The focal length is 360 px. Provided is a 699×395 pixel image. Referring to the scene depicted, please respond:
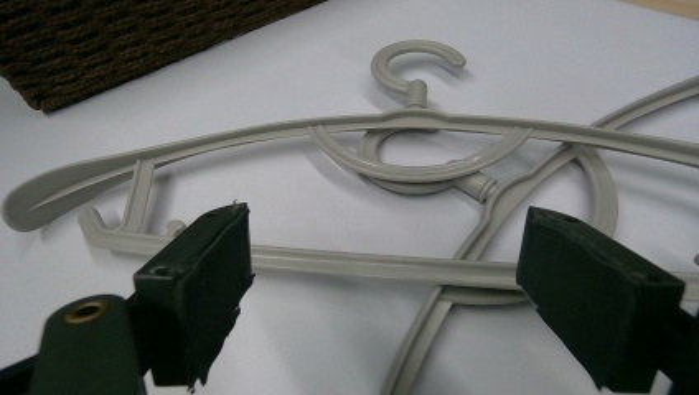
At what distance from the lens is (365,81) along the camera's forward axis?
267 millimetres

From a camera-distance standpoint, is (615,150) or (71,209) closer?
(615,150)

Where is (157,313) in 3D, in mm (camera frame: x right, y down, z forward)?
(-34, 21, 63)

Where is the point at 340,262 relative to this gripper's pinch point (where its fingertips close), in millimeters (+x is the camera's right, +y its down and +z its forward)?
(-13, 22, 45)

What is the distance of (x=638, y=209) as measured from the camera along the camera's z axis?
174mm

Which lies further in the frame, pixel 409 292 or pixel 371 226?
pixel 371 226

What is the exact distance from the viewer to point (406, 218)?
0.610ft

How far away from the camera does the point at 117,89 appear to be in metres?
0.295

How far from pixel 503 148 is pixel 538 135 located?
0.85 inches

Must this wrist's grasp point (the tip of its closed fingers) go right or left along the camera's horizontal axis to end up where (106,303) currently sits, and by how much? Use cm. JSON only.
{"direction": "left", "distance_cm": 5.1}

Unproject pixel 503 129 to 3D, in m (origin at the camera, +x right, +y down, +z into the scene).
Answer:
(0.087, -0.038, 0.200)

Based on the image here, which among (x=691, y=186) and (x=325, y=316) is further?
(x=691, y=186)

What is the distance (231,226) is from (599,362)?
81 millimetres

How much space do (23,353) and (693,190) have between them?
329 mm

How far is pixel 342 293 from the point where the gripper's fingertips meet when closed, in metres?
0.065

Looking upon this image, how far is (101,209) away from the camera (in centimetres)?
21.4

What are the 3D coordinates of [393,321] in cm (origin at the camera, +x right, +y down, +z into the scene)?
(1.9, 5.3, 15.3)

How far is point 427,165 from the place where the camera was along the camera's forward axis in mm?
207

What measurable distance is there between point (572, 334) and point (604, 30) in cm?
29.7

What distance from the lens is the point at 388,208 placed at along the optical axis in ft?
0.628

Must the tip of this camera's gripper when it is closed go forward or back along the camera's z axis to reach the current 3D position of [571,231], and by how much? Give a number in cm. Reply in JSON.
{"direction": "back", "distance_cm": 3.4}

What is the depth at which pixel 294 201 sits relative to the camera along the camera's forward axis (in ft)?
0.661

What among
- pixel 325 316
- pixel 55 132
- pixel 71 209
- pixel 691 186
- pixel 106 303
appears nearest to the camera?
pixel 106 303

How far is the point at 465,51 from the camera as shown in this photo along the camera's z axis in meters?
0.278

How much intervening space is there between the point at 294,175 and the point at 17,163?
7.94 inches

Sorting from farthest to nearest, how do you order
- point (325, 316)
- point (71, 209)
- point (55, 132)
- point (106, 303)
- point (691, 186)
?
point (55, 132)
point (71, 209)
point (691, 186)
point (325, 316)
point (106, 303)

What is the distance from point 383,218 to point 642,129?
6.37 inches
